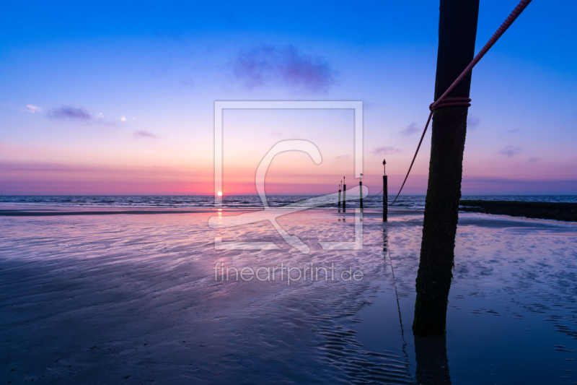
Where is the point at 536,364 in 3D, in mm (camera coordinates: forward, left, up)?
(3236, -2564, -1772)

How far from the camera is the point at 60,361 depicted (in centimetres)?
326

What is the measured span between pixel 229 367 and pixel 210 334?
0.82m

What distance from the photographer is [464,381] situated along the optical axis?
296cm

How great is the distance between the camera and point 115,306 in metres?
4.82

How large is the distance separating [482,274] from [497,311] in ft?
7.87

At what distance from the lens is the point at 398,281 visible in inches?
251

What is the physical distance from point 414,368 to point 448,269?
1.10 meters

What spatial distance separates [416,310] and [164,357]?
9.67 ft

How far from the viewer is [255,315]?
181 inches

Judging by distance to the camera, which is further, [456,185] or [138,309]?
[138,309]

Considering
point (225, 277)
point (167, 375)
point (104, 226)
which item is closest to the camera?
point (167, 375)

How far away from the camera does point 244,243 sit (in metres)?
11.1

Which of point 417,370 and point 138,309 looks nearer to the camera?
point 417,370

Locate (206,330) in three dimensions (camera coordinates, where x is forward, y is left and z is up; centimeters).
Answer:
(404, 105, -177)

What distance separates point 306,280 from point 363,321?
2.21m

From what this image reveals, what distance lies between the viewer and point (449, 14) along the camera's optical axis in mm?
3303

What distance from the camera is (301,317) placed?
4520 mm

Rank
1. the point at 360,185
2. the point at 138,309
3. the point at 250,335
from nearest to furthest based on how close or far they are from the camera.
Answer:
the point at 250,335
the point at 138,309
the point at 360,185

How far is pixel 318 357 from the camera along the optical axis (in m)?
3.41

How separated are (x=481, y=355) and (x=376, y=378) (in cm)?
134

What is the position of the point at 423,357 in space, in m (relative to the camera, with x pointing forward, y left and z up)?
(3.37, -1.45, -1.77)

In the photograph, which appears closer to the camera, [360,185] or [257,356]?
[257,356]
